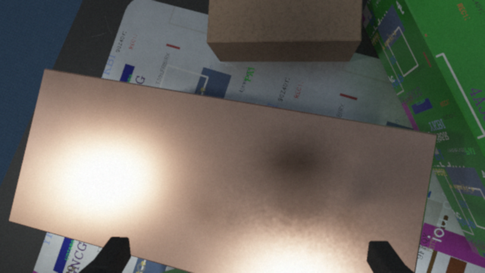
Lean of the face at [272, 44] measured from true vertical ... 2 deg
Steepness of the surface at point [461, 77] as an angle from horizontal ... 0 deg
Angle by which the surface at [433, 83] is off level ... 90 deg
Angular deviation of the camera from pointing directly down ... 11 deg
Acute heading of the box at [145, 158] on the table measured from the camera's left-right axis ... 11 deg
